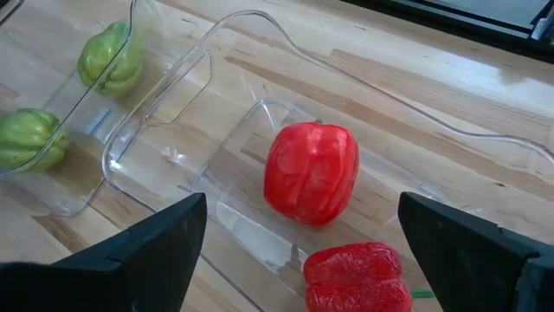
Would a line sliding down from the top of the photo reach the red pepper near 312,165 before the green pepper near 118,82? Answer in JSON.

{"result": "no"}

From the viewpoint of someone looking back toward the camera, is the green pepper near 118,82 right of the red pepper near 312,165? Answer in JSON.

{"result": "yes"}

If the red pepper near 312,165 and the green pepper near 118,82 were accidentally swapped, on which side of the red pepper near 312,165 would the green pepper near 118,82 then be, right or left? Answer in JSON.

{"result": "right"}

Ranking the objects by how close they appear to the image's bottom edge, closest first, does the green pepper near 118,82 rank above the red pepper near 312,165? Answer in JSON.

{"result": "no"}

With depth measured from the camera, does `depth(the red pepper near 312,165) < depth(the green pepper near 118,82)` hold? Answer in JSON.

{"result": "yes"}

